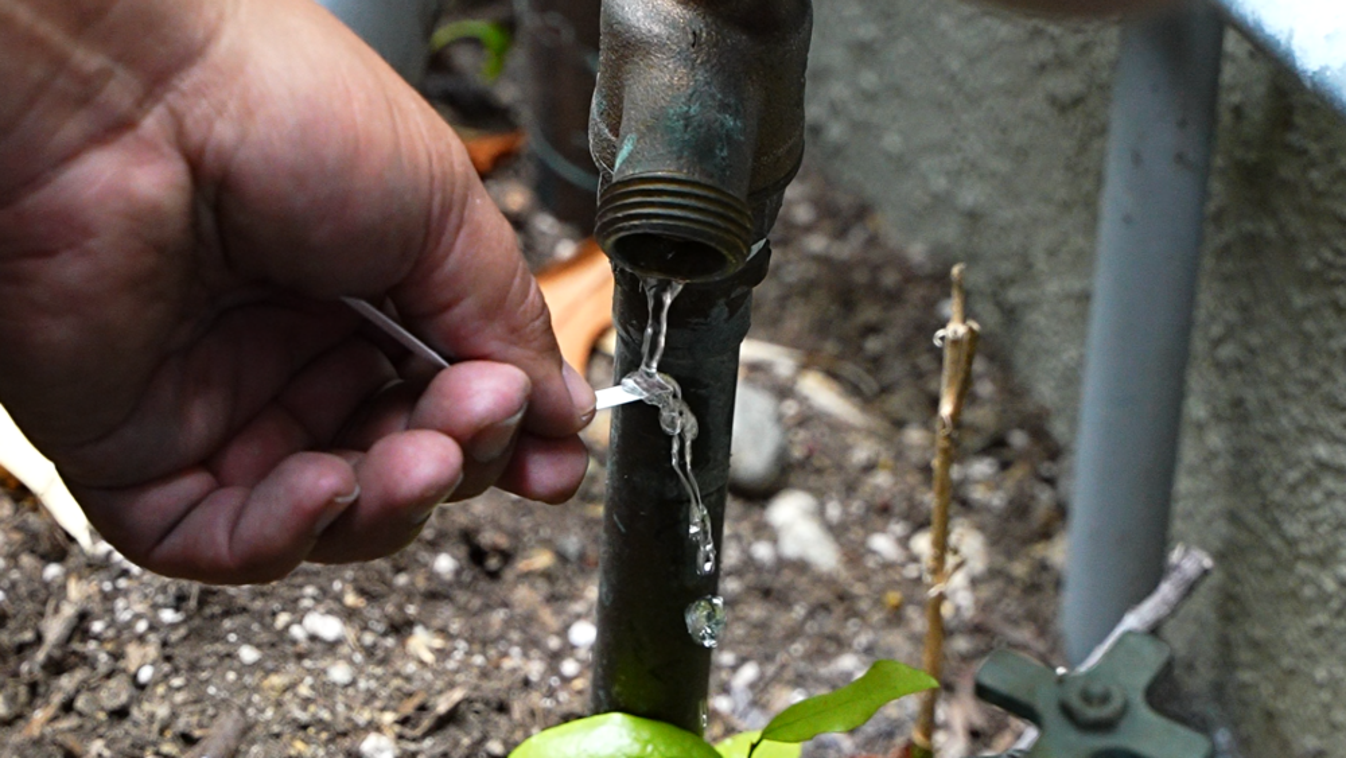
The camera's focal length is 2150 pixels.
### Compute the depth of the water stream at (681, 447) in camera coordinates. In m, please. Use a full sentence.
The water stream at (681, 447) is at a depth of 0.386 m.

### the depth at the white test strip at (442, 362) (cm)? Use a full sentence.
The white test strip at (442, 362) lies at roughly 38.4 cm from the camera.

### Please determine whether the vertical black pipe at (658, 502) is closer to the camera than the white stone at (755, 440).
yep

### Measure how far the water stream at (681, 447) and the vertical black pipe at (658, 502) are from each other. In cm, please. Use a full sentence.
The estimated distance from the vertical black pipe at (658, 502) to the water stream at (681, 447) is 1.3 cm.

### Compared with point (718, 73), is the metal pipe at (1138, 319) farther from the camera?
yep

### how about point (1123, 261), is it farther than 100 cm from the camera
nope

